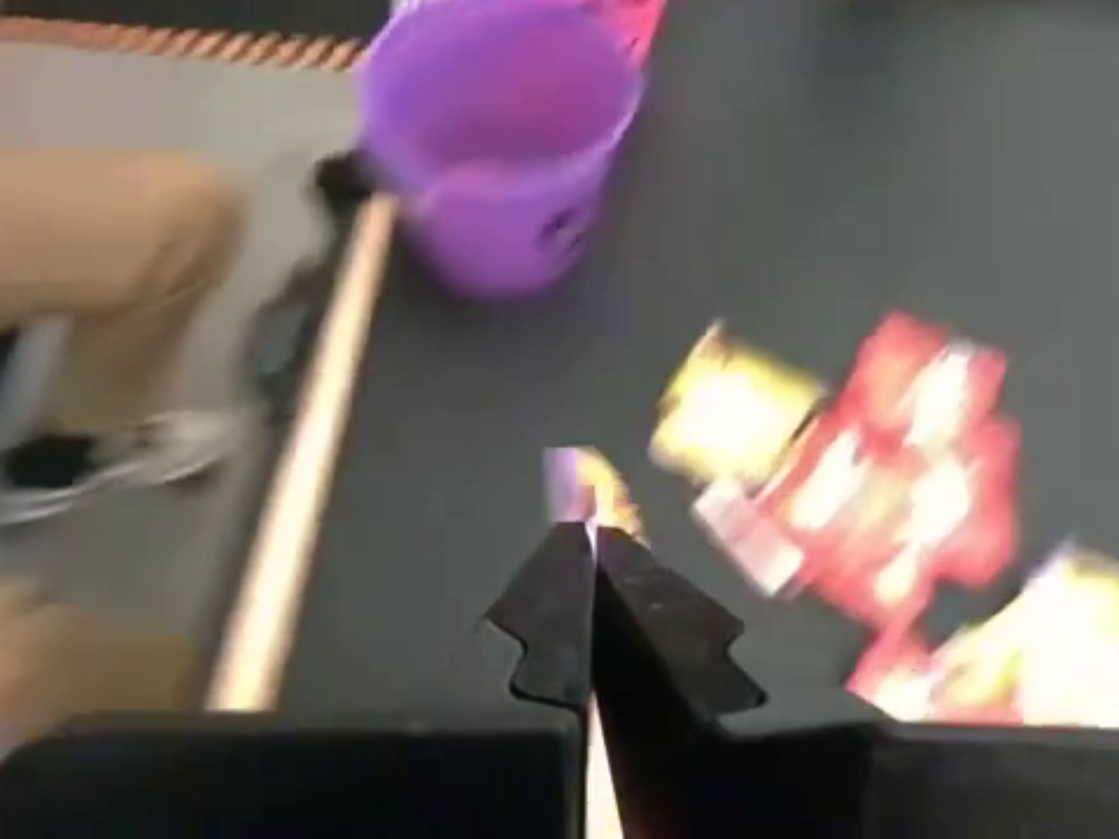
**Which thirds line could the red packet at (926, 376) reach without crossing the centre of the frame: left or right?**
right

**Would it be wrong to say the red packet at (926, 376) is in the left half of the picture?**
yes

